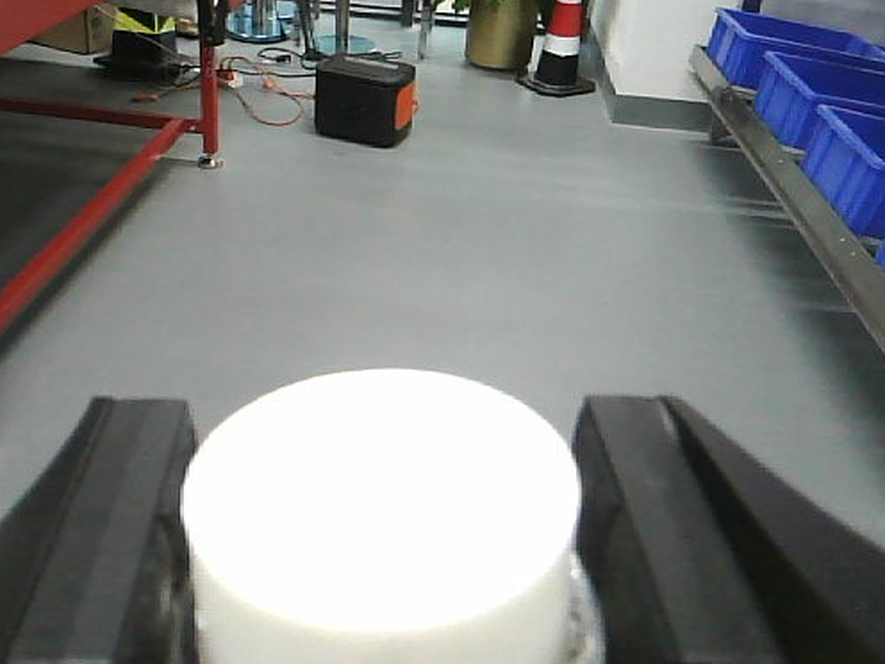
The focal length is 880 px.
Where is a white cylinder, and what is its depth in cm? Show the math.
Pixel: (380, 516)
Edge pixels: (186, 522), (575, 522)
Apparent span = 575 - 186 = 389 px
Real span ≈ 4.2 cm
Depth = focal length · real span / apparent span = 880 · 4.2 / 389 = 9.5 cm
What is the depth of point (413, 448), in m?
0.102
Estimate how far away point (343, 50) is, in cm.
366.4
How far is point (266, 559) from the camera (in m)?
0.089
